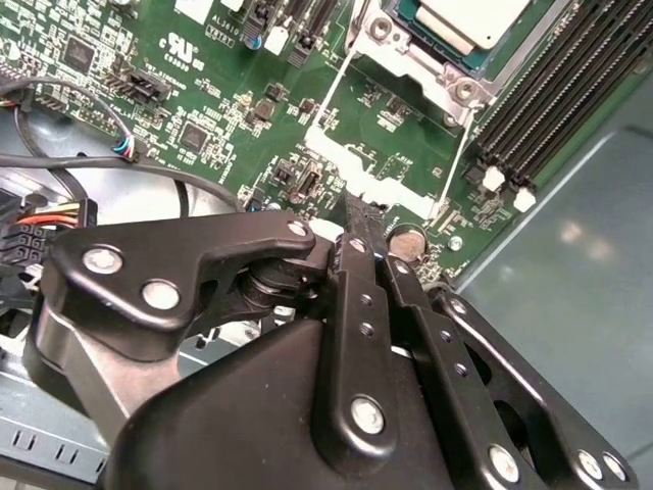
how far away is pixel (300, 70) from the camera in this shot
Options: 0.083m | 0.180m
0.180m
How far away does pixel (411, 442) sit from the point where this was shot?
Options: 0.018m | 0.029m | 0.070m | 0.045m
0.070m
From the camera, how far is pixel (570, 151)?
Options: 0.197m | 0.111m
0.197m
Does the camera see pixel (383, 295) from a shorter distance than pixel (117, 45)?
Options: Yes | No
Yes
Any idea how far pixel (570, 151) is from pixel (383, 295)?
Options: 0.235m | 0.102m | 0.067m | 0.155m
0.155m
What is the depth value of pixel (562, 25)?
Options: 0.092m | 0.027m | 0.049m | 0.170m
0.170m
